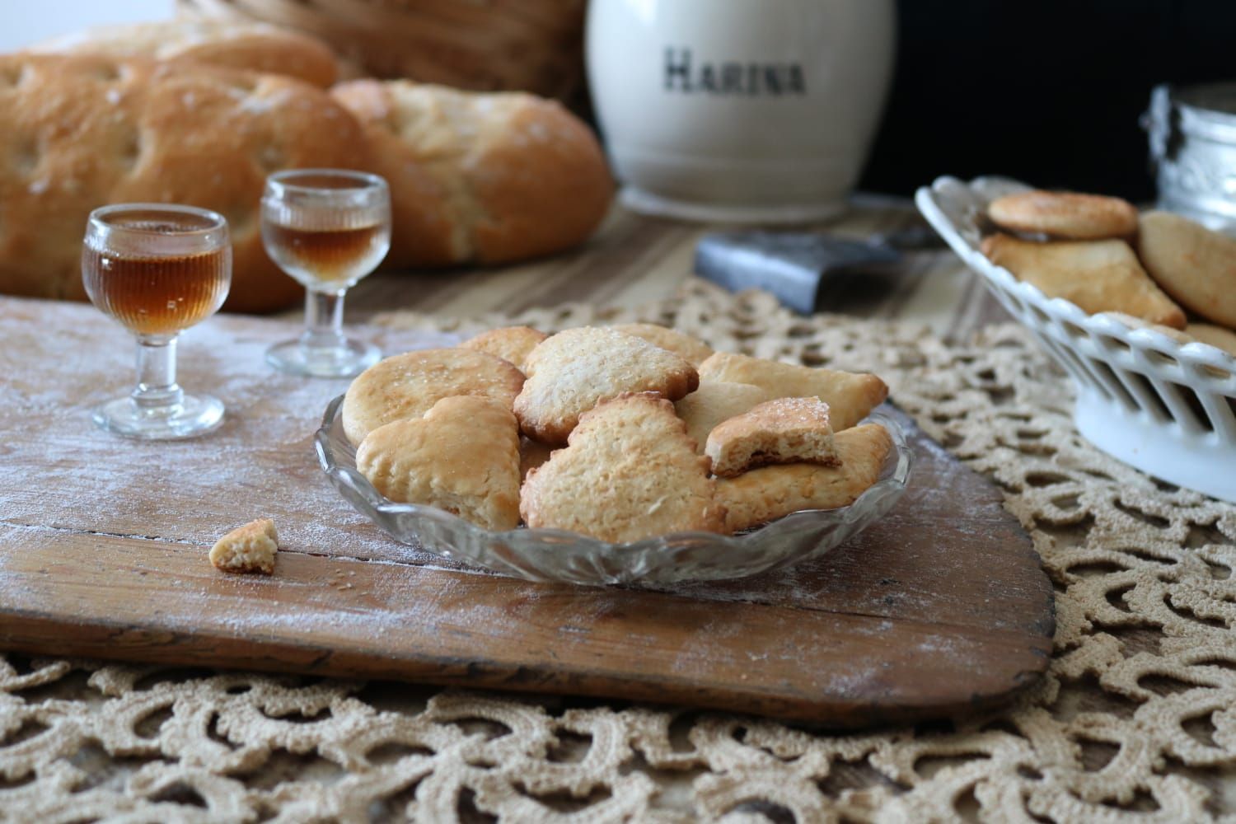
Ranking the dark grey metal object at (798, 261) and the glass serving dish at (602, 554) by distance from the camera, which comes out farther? Looks like the dark grey metal object.
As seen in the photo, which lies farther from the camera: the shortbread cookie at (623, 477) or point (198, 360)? Looks like point (198, 360).
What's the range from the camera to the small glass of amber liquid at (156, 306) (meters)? The small glass of amber liquid at (156, 306) sits about 0.789 metres away.
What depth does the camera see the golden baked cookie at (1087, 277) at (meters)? Looks like 0.825 metres.
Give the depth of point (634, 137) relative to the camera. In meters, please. 1.280 metres, roughly.
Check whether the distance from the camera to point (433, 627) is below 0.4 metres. no
